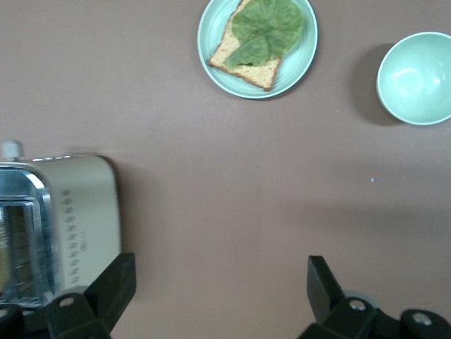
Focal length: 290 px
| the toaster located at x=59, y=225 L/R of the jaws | left |
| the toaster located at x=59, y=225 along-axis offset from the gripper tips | 23.7 centimeters |
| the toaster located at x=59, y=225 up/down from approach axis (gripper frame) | 5.0 centimeters down |
